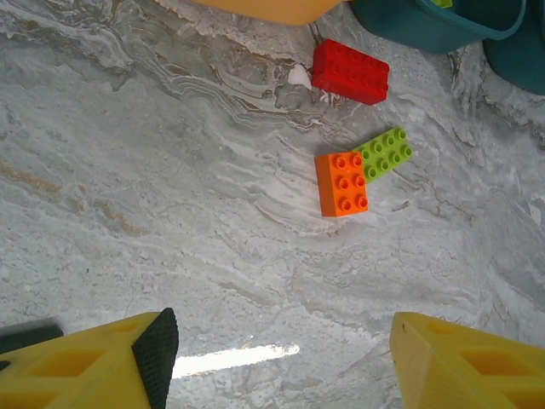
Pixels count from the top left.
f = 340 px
Which side should I shove the teal tub at column 422, row 25 from, left or right, so it slides out of the frame across the more distant side edge?
Answer:
right
Would swinging the camera left bring the long lime green brick at column 385, row 152 closer to the middle of the image?
Answer:
no
If the teal tub at column 422, row 25 is the target, which direction of camera turn would correct the aim, left or right?
Answer:
right
From the viewpoint of someone looking out from the camera, is the long lime green brick at column 385, row 152 on their right or left?
Answer:
right
